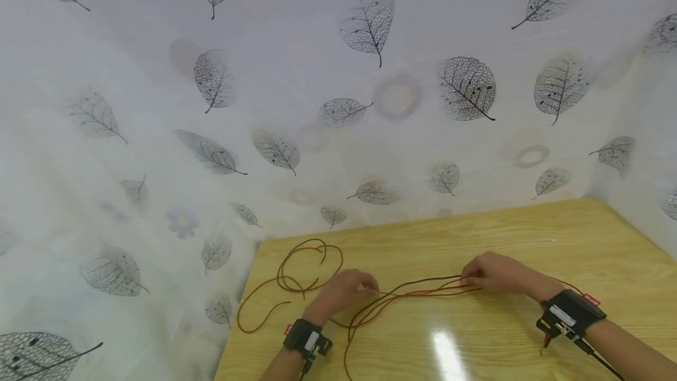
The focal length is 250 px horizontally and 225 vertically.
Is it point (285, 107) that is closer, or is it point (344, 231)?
point (285, 107)

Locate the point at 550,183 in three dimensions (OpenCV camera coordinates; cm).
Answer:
(54.1, -1.9, 63.9)

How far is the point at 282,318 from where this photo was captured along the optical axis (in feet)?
2.045

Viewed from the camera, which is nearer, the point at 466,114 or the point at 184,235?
the point at 466,114

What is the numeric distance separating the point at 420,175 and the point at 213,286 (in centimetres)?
60.4

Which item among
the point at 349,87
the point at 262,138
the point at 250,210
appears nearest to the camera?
the point at 349,87

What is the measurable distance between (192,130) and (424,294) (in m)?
0.657

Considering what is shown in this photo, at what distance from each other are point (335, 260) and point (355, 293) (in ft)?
0.618

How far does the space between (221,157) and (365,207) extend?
404 mm

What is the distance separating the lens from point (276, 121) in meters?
0.532

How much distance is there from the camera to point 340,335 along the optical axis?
558 millimetres

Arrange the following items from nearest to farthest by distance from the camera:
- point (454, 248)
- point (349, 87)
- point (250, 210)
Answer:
point (349, 87)
point (454, 248)
point (250, 210)

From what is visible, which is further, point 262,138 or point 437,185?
point 437,185

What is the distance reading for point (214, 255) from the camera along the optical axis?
0.668m

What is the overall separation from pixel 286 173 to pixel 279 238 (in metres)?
0.306

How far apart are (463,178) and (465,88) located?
0.845ft

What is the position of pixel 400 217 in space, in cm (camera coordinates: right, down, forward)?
(18.3, 9.0, 74.9)

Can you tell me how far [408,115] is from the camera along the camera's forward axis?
1.722 feet

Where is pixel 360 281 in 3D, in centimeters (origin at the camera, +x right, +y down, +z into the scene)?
(4.4, 21.4, 52.9)

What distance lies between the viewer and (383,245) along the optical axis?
0.716 m

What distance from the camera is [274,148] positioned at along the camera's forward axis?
1.902 ft

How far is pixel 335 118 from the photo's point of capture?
1.729 feet

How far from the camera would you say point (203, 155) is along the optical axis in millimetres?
591
